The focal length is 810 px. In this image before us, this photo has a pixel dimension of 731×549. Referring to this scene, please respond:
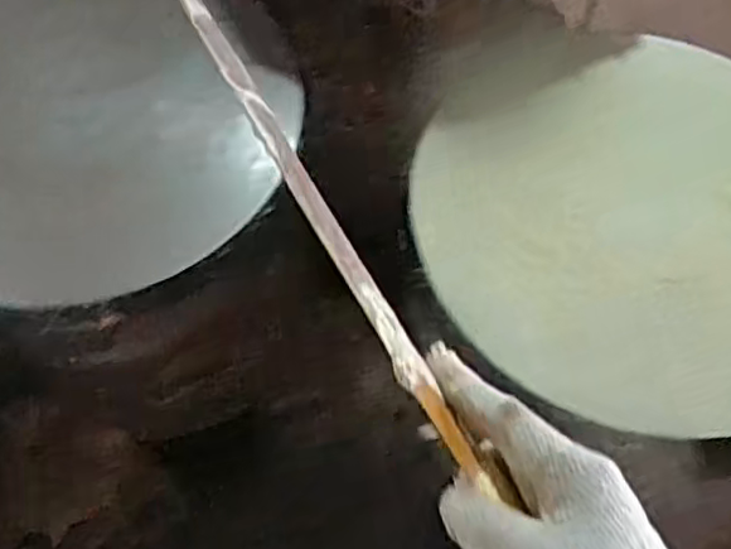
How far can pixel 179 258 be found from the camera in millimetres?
685

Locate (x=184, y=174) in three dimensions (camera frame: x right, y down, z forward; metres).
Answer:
(-0.153, -0.084, 0.681)

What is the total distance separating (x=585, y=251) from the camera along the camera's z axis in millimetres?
677

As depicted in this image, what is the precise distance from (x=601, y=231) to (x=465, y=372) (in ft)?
1.071

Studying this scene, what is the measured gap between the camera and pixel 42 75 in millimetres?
692

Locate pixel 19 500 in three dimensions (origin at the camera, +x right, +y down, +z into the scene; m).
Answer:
(-0.402, 0.262, 0.943)

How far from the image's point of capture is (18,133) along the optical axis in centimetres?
69.1

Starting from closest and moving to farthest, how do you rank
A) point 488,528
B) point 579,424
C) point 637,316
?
1. point 488,528
2. point 579,424
3. point 637,316

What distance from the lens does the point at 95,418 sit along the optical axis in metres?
0.993

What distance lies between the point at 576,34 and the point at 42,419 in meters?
0.803

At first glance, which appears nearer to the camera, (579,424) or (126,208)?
(579,424)

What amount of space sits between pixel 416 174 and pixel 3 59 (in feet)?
1.226

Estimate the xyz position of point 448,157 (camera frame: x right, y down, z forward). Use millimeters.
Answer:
(71, -101, 697)

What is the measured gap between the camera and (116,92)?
67.9cm

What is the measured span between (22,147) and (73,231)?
0.092 meters

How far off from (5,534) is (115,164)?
0.514 meters

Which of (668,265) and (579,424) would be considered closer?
(579,424)

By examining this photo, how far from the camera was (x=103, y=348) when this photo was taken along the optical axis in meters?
0.650

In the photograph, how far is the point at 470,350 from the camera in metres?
0.621

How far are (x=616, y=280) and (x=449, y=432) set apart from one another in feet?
1.072

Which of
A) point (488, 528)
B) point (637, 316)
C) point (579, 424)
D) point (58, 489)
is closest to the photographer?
point (488, 528)

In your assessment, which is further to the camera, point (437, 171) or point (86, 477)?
point (86, 477)

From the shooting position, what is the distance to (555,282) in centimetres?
65.2
